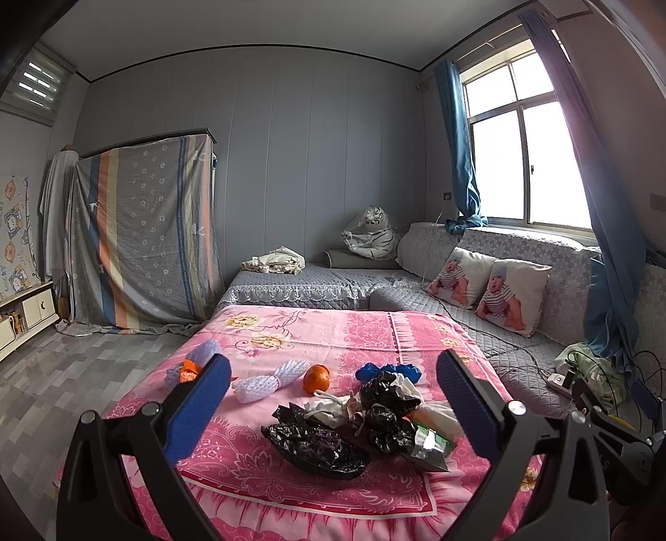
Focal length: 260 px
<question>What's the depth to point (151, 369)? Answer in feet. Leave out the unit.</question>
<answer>4.1</answer>
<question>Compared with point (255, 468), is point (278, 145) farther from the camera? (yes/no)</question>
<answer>yes</answer>
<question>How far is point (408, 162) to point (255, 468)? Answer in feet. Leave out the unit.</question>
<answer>9.8</answer>
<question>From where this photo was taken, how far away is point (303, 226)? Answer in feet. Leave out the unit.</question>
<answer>8.2</answer>
